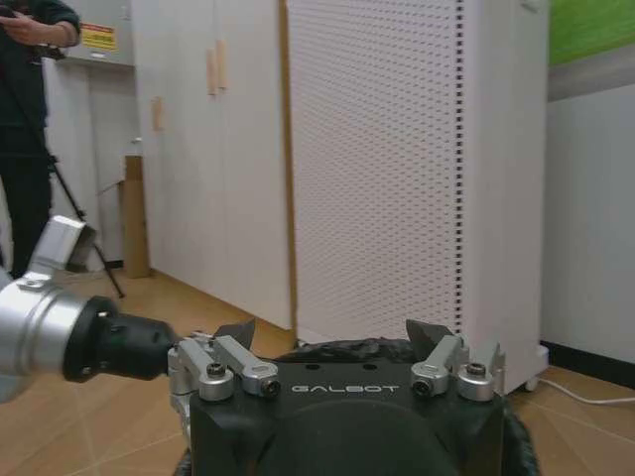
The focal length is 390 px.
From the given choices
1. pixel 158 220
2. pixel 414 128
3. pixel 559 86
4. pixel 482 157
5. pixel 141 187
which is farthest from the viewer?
pixel 141 187

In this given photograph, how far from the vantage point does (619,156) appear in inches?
34.59

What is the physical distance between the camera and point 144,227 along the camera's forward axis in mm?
2422

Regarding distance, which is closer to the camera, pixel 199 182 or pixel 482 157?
pixel 482 157

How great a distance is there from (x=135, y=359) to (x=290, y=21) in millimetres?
1014

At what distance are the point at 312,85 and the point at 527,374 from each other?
2.776 feet

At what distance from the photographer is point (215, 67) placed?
1390 millimetres

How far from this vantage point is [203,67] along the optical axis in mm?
1480

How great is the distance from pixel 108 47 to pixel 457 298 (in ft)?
8.88

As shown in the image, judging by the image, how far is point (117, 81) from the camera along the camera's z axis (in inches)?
101.90

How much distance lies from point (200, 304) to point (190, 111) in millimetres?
839

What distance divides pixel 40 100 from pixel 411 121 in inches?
59.13

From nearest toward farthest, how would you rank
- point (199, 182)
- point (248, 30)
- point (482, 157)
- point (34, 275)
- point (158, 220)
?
point (34, 275) < point (482, 157) < point (248, 30) < point (199, 182) < point (158, 220)

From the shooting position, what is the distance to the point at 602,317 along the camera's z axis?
93.5cm

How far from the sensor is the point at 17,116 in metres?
1.45

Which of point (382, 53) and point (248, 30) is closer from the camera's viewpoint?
point (382, 53)

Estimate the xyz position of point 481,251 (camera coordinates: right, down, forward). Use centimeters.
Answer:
(30.1, 1.8, 68.9)

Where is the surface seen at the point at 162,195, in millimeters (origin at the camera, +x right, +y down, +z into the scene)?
(-792, -241, 2042)

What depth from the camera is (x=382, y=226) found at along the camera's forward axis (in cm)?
83.0

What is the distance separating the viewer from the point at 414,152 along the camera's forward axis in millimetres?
747

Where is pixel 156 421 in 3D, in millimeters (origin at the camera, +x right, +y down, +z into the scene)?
(-337, 389, 831)

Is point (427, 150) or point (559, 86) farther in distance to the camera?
point (559, 86)

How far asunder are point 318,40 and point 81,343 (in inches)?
35.27
